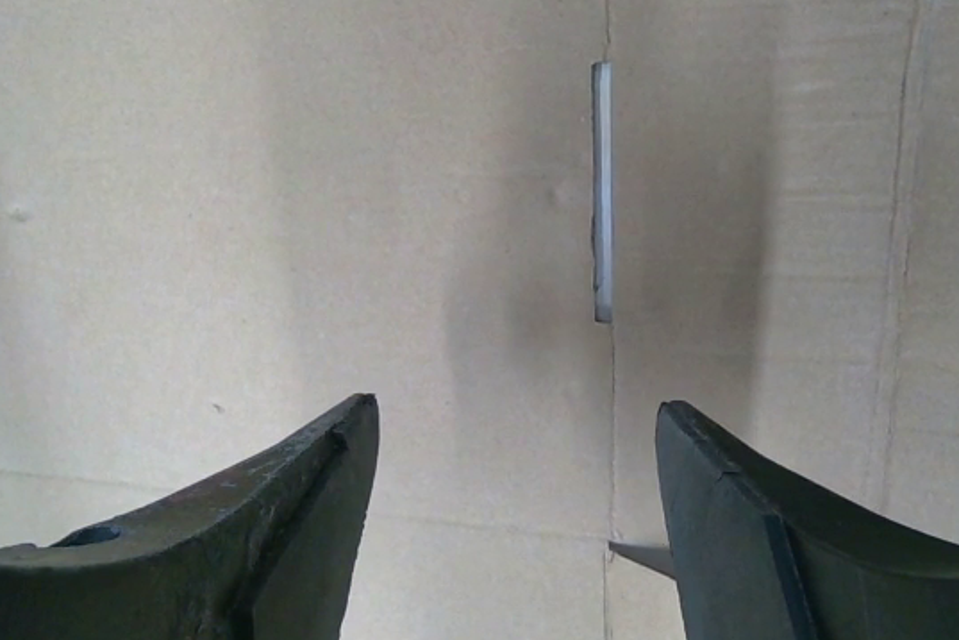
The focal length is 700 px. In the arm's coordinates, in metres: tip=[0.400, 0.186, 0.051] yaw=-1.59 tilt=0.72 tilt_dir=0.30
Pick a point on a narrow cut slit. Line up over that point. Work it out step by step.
Narrow cut slit: pixel (602, 188)
Spot straight below the gripper: (543, 382)
Error right in the image ≈ 0.014 m
Error up in the image ≈ 0.048 m
Image right, in the arm's axes = (cos(yaw), sin(yaw)) = (cos(-1.59), sin(-1.59)) = (-0.019, -1.000)
Image up, in the arm's axes = (-sin(yaw), cos(yaw)) = (1.000, -0.019)
Move = error right × image right + error up × image up = 0.014 × (-0.019, -1.000) + 0.048 × (1.000, -0.019) = (0.048, -0.015) m
New position = tip + move = (0.400, 0.186) + (0.048, -0.015) = (0.448, 0.171) m
Distance to move = √(0.048² + (-0.015)²) = 0.050 m
Lined up already (within 0.02 m)? 0.050 ≥ 0.02, so no
